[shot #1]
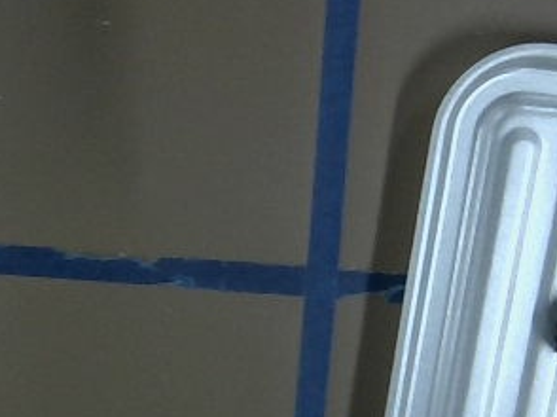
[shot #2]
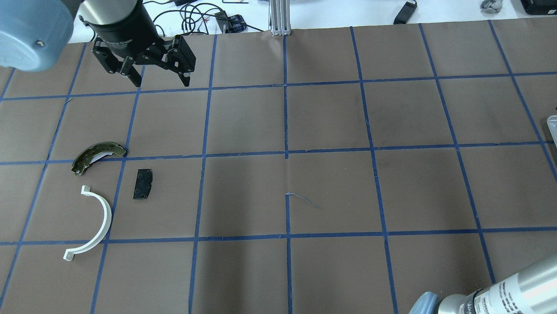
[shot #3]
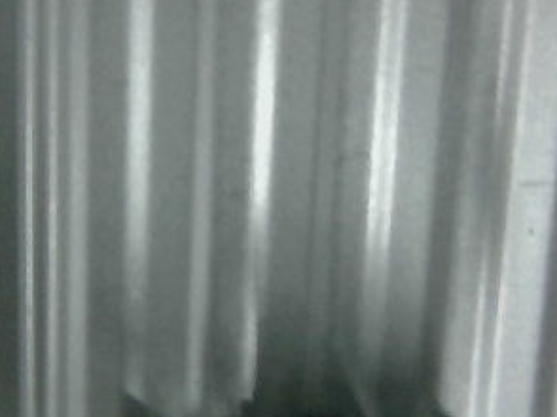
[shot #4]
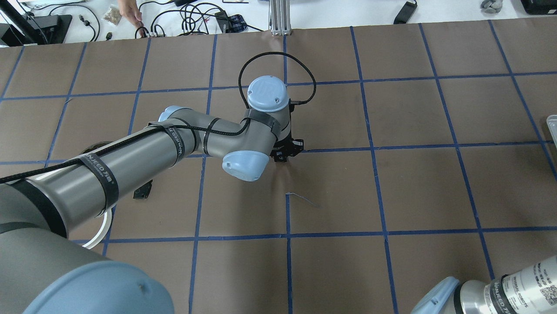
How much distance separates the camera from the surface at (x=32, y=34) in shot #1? 259 mm
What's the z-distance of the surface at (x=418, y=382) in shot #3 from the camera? 156 mm
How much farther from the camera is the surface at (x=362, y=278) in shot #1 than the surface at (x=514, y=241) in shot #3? 128 mm
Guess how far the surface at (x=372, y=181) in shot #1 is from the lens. 272 mm
